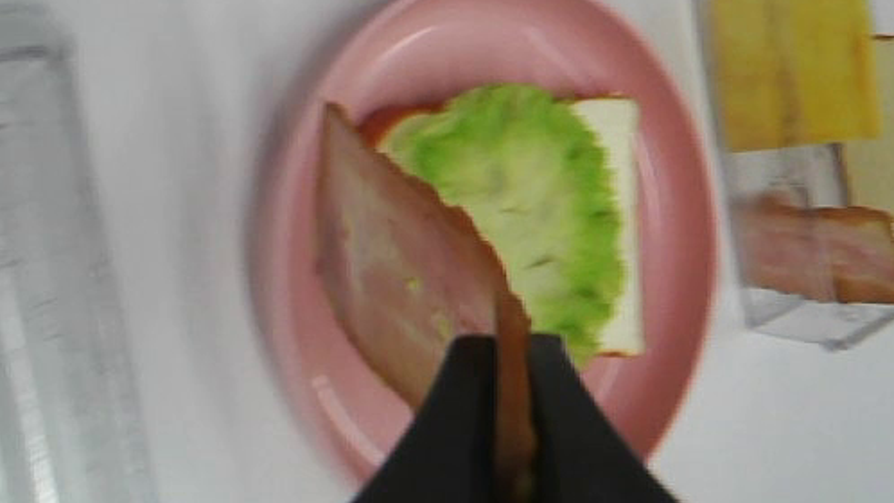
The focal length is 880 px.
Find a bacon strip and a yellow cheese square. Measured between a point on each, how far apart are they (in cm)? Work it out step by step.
Bacon strip: pixel (823, 254), depth: about 40.6 cm
Yellow cheese square: pixel (792, 33), depth: about 40.1 cm
Gap in the image plane: about 10.1 cm
Depth gap = 40.6 - 40.1 = 0.5 cm
Distance = sqrt(gap in the image plane^2 + depth gap^2) = sqrt(10.1^2 + 0.5^2) = 10.1 cm
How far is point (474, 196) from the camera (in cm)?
32.0
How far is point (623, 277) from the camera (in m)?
0.36
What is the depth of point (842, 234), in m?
0.40
